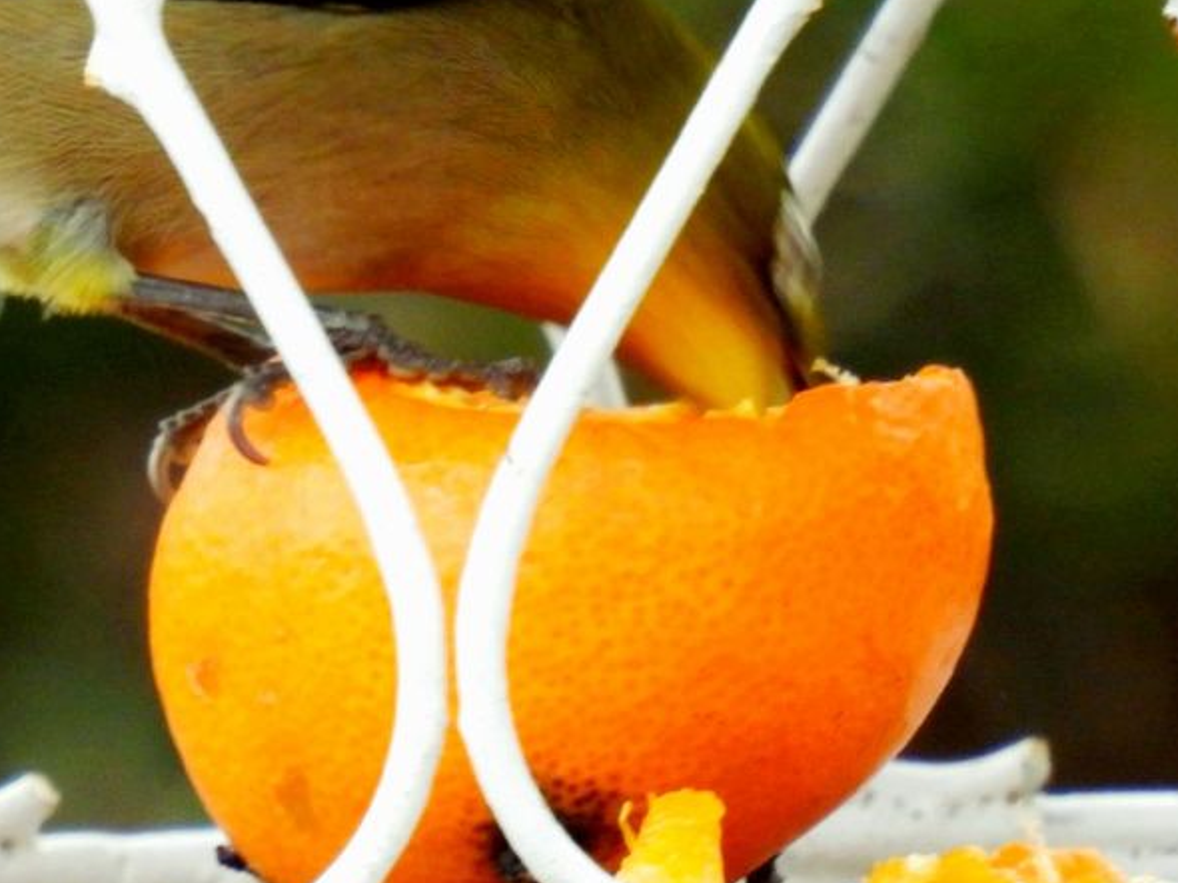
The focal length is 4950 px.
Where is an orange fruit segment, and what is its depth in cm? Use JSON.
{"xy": [609, 628], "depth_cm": 35.3}
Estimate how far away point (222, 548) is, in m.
0.366
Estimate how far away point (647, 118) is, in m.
0.499
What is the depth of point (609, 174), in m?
0.488
